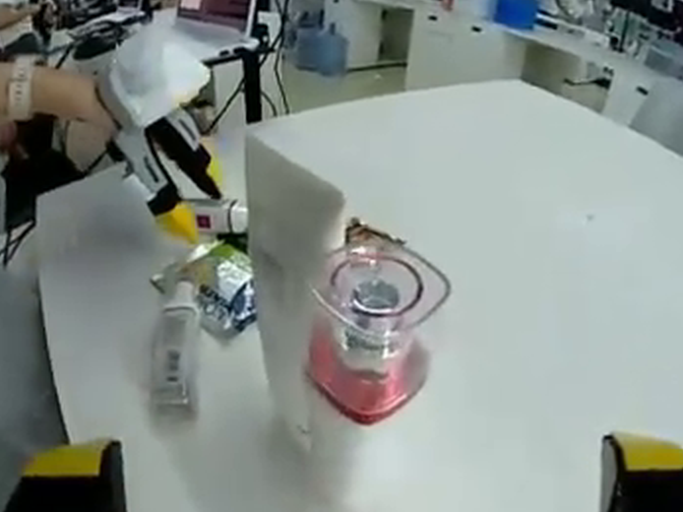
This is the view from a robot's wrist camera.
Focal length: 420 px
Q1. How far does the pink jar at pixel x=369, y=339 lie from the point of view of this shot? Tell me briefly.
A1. The camera is 12.3 cm from the pink jar at pixel x=369, y=339.

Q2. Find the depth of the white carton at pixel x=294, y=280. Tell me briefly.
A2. 15.3 cm, roughly.

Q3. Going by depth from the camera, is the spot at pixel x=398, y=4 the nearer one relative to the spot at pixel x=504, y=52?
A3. no

